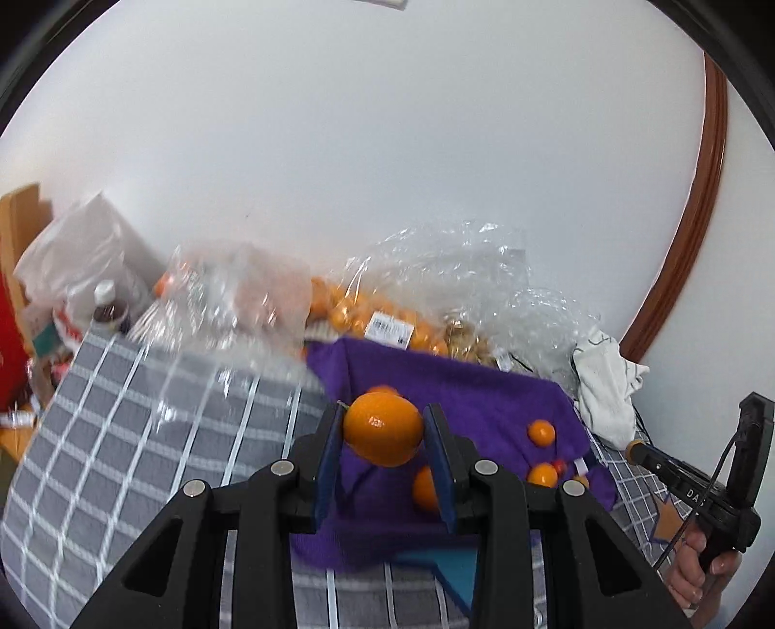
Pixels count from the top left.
### which of the orange at pixel (383, 424) and the purple towel does the camera see from farther away
A) the purple towel
B) the orange
A)

### Give your best guess for how wide the orange at pixel (383, 424) is.
A) 3.0 centimeters
B) 1.7 centimeters
A)

### Work out how far the white cloth at pixel (609, 379) is from the orange at pixel (383, 424).
A) 46.4 centimeters
B) 96.9 centimeters
A)

